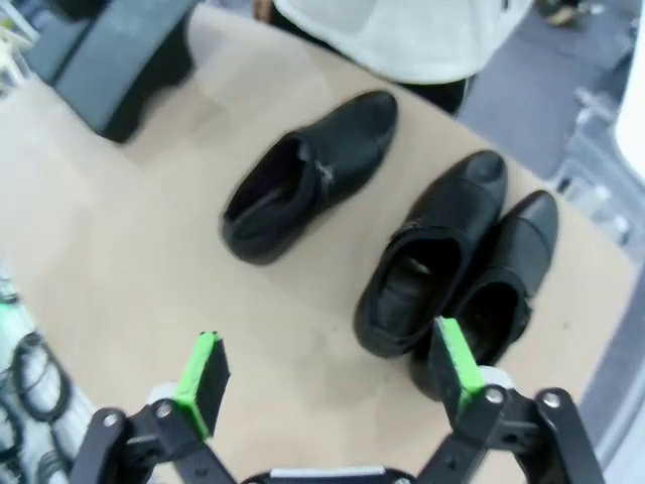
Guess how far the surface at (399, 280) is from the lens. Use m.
About 0.374 metres.

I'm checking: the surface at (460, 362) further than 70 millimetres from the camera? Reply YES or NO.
YES

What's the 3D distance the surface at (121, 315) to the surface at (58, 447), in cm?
Straight line: 38.0 centimetres.

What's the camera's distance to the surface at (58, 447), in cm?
Somewhere near 48.7 centimetres.

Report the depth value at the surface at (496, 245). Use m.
About 0.342 metres.

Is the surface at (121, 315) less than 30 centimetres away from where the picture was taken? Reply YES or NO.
NO

